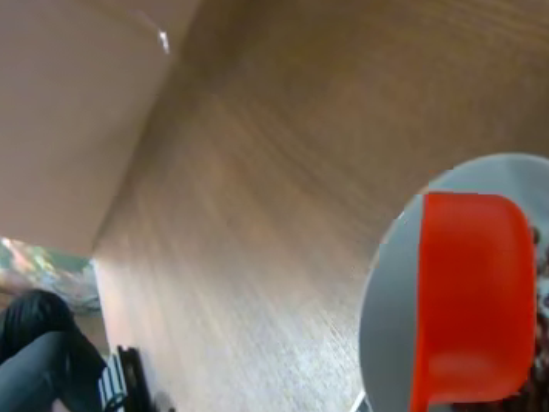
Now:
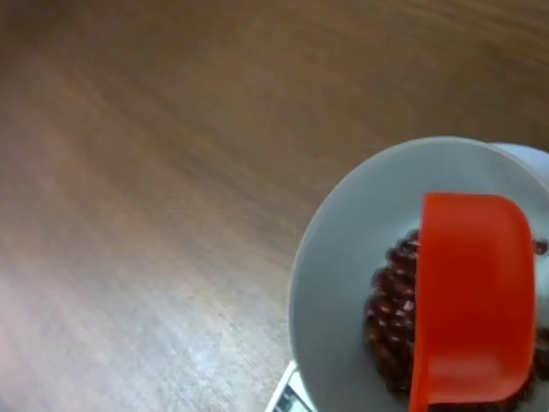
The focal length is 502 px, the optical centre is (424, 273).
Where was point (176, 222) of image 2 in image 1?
[297, 235]
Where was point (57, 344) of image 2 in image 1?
[198, 336]
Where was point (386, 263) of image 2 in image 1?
hidden
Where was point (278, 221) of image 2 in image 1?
[379, 237]
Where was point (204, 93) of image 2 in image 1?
[331, 121]
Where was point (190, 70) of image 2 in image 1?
[322, 101]
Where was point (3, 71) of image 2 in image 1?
[189, 108]
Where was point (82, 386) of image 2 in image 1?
[212, 374]
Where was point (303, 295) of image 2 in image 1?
[374, 302]
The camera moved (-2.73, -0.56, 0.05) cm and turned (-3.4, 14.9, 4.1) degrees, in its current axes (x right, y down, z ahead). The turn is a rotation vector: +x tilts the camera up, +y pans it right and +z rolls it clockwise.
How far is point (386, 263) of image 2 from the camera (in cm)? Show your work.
Same point in image 1: hidden, so can't triangulate
Depth ~ 22.8 cm
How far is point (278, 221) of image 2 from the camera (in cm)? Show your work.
Same point in image 1: (379, 237)
Lens distortion: small
With the camera's turn undone = (379, 237) rotated by (3.4, -14.9, -4.1) degrees = (237, 212)
Parallax in x = 237 - 278 = -41 px
Pixels from centre = 237 - 424 = -187 px
Depth = (focal length * move right - pixels from centre * move ahead) / parallax = (502 * (-2.73) - (-187) * 0.05) / (-41) = (-1370.46 - (-9.35)) / (-41) = -1361.11 / (-41) = 33.2 cm
